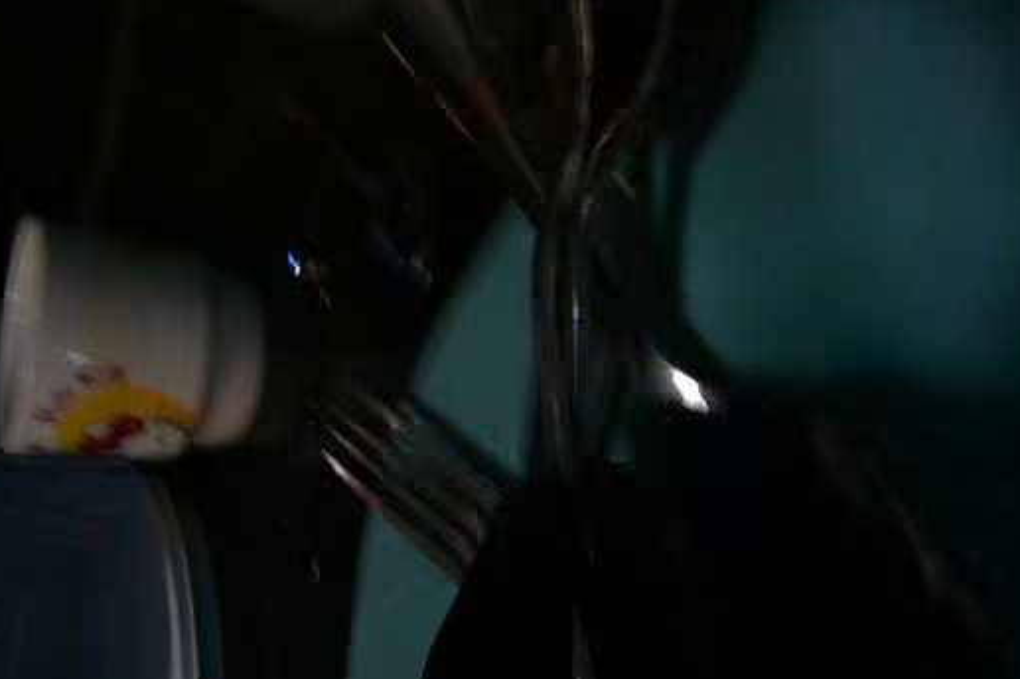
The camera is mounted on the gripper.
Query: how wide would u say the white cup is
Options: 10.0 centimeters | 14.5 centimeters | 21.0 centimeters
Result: 10.0 centimeters
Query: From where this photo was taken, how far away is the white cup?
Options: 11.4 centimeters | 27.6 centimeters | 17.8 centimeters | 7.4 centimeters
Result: 27.6 centimeters
